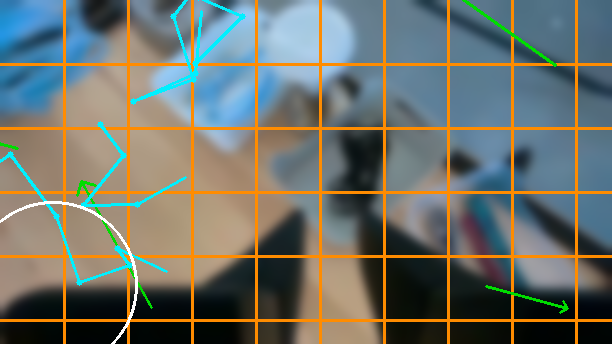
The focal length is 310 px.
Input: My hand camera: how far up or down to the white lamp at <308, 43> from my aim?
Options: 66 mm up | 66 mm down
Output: 66 mm up
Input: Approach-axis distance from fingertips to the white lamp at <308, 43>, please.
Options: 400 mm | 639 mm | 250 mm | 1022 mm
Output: 250 mm
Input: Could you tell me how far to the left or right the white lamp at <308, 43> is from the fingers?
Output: 7 mm left
